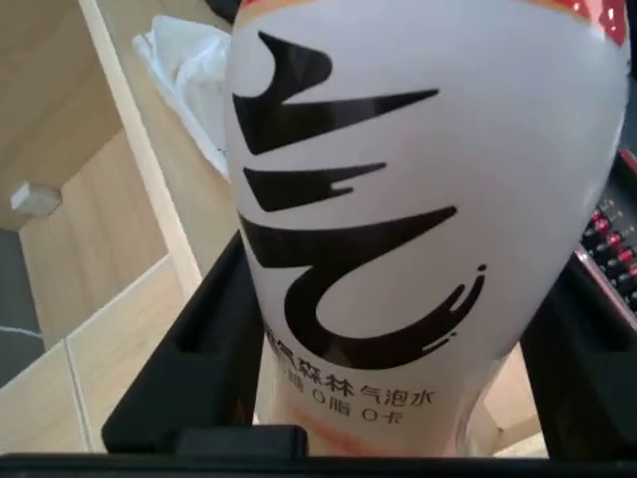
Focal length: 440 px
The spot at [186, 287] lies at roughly 0.308 metres from the camera.
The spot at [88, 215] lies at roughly 1.197 metres from the camera.
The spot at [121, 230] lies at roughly 1.100 metres from the camera.
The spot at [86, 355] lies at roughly 0.363 metres from the camera.
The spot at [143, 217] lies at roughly 1.070 metres from the camera.
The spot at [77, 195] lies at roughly 1.238 metres from the camera.
